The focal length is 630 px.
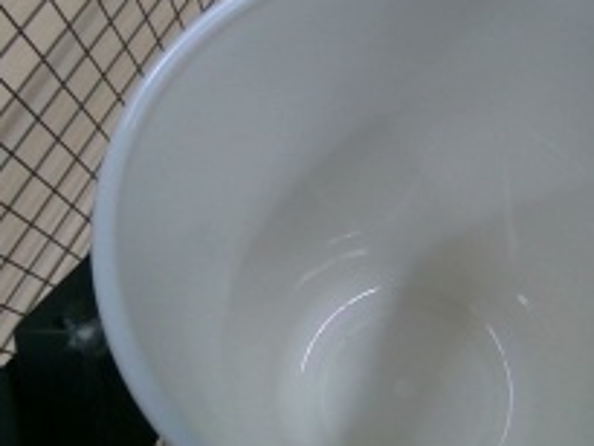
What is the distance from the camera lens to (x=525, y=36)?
70 mm

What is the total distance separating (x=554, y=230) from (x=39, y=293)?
0.698 feet

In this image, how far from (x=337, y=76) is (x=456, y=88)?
0.016 metres

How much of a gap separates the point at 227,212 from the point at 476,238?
0.151 feet

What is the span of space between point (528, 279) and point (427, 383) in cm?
2.9

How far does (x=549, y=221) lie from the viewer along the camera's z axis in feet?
0.292

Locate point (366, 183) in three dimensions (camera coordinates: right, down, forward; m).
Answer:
(0.011, -0.006, 0.098)

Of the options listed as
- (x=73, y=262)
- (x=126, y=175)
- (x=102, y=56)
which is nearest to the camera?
(x=126, y=175)

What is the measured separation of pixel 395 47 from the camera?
2.99 inches

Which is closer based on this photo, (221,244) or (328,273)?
(221,244)

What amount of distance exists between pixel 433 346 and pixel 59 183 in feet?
0.638

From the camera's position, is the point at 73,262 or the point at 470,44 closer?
the point at 470,44

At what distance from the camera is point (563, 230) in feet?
0.286

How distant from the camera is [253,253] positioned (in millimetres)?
92

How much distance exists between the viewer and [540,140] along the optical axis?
0.266ft

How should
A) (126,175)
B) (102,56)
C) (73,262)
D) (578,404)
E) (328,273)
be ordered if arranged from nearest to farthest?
(126,175) < (578,404) < (328,273) < (73,262) < (102,56)

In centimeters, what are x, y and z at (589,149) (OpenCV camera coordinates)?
(3.7, -0.9, 7.6)

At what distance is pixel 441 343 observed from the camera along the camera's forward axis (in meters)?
0.118

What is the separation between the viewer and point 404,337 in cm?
12.1

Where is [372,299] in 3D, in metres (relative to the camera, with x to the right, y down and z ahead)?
(0.015, 0.015, 0.124)

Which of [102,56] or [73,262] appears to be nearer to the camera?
[73,262]

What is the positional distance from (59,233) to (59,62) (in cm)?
8.2

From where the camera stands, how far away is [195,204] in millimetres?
75
